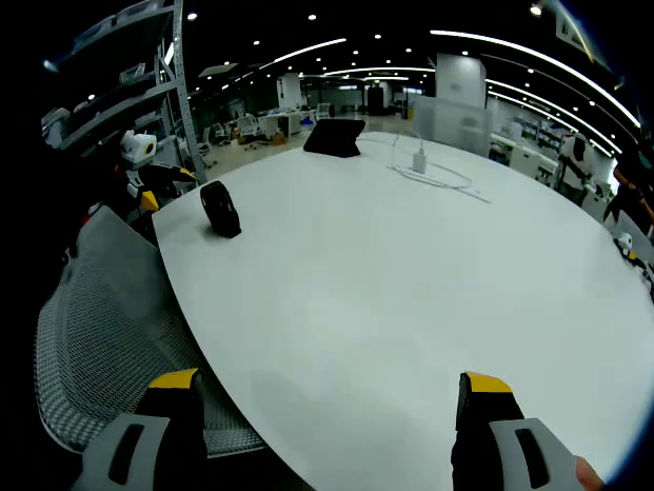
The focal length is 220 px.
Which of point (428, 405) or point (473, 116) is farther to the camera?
point (473, 116)

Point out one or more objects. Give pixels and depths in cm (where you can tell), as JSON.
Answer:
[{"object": "tape measure", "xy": [218, 208], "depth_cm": 34.9}, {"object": "mesh chair", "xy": [97, 312]}]

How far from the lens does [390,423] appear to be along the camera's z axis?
4.95 inches

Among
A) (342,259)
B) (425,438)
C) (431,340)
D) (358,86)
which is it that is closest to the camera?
(425,438)

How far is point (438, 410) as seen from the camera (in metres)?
0.126

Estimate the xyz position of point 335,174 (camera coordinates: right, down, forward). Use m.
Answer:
(0.019, -0.169, 0.512)

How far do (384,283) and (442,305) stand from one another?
0.069m

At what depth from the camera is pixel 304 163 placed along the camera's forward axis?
1.994 feet

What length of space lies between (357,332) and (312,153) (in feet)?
2.130

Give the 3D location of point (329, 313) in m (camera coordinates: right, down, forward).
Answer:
(0.002, 0.067, 0.215)

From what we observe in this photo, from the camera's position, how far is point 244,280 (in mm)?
260

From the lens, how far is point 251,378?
0.163 metres

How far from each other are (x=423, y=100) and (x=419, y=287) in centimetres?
123.4

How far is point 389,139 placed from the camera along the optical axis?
0.805 meters

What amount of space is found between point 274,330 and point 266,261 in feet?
0.344

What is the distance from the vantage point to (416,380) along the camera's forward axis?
15.1cm

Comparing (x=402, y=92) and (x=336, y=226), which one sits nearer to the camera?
(x=336, y=226)

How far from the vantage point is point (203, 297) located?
0.794ft
